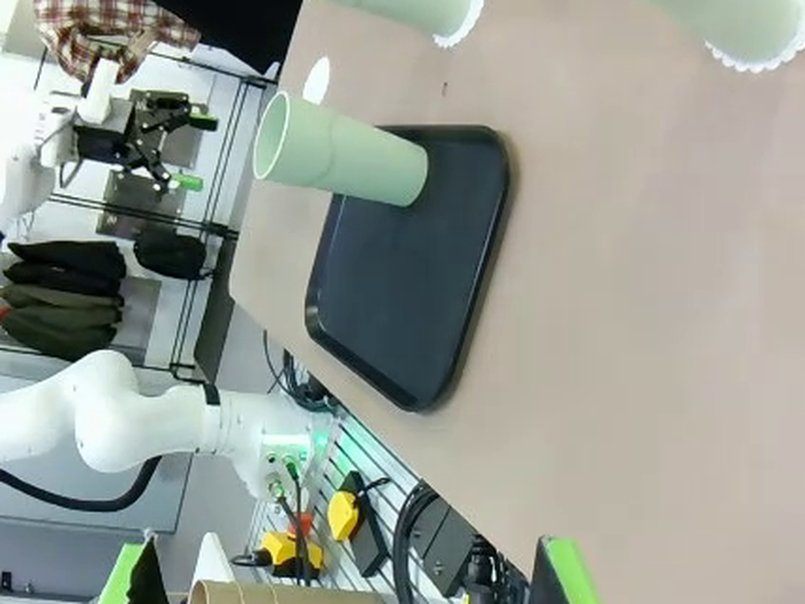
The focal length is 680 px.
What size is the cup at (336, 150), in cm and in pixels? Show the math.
Real span ≈ 17.3 cm
Opposite edges: (257, 131), (425, 173)
Apparent span = √((425 - 257)² + (173 - 131)²) = 173 px
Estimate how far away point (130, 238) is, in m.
4.213
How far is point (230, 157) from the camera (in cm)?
434.5
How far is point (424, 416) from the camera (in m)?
0.609
